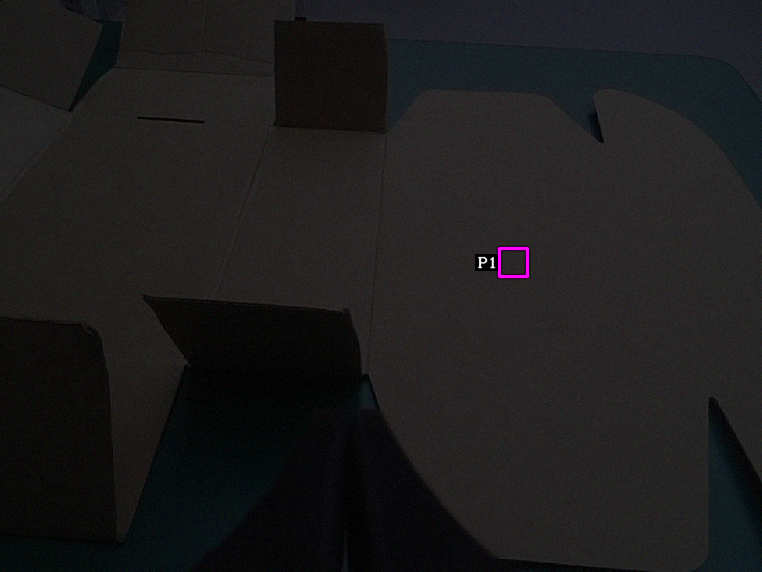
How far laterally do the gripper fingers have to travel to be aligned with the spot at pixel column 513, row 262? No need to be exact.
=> right: 11 centimetres
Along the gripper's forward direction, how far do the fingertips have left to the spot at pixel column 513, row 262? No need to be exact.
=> 30 centimetres
